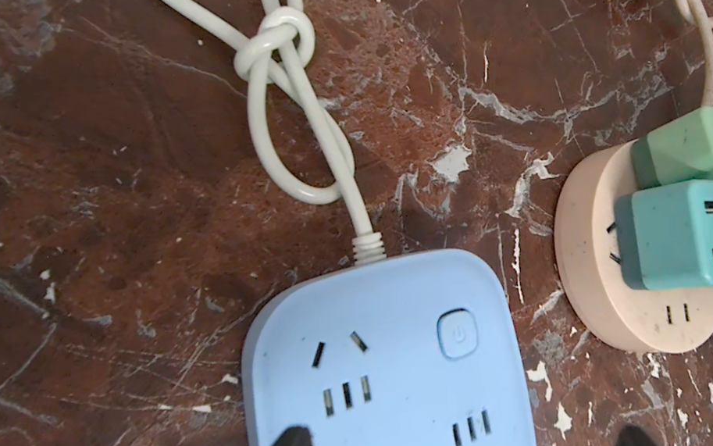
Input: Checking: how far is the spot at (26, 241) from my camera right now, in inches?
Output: 7.5 in
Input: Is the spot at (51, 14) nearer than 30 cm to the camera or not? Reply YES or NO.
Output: YES
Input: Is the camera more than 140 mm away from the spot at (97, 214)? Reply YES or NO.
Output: YES
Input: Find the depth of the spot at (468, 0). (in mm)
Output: 254 mm
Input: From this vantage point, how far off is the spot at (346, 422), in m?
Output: 0.183 m
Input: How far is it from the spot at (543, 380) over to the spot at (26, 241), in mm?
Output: 205 mm
